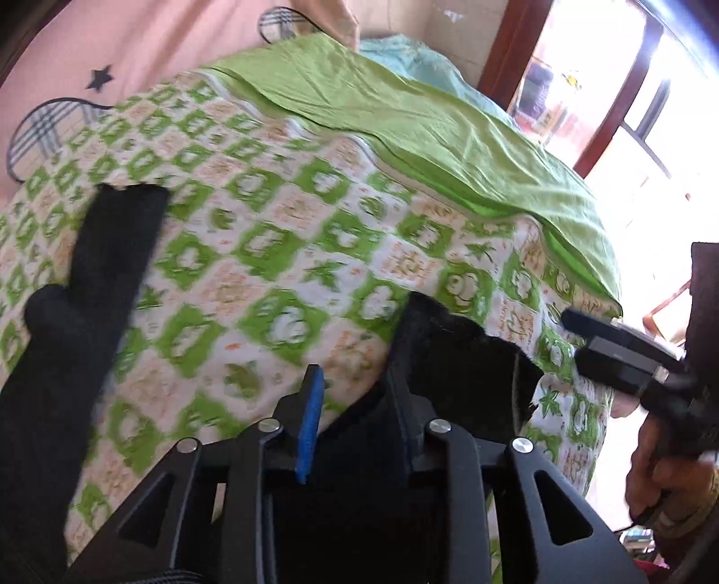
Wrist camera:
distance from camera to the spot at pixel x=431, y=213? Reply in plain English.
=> That's 226 mm.
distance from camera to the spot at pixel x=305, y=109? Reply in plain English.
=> That's 279 mm.
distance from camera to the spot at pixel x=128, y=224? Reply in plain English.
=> That's 156 mm.
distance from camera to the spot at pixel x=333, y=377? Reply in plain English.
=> That's 153 mm.
